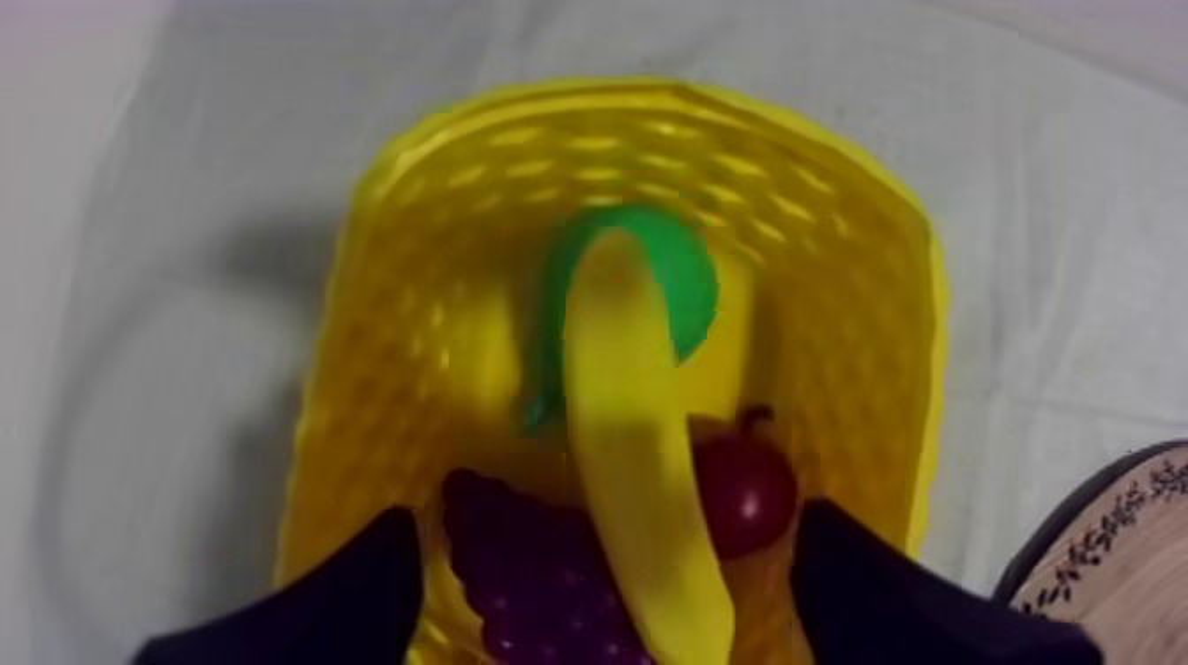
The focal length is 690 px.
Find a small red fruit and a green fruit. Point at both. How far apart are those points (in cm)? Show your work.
Small red fruit: at (746, 497), depth ≈ 24.5 cm
Green fruit: at (686, 283), depth ≈ 26.5 cm
Difference across the image ≈ 8.3 cm
Depth difference = 26.5 − 24.5 = 2.0 cm
Total distance = √(difference across the image² + depth difference²) = √(8.3² + 2.0²) = 8.5 cm
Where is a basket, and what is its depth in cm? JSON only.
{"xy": [860, 338], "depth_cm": 22.9}
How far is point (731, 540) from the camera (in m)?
0.246
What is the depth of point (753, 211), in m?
0.254
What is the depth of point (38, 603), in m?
0.293
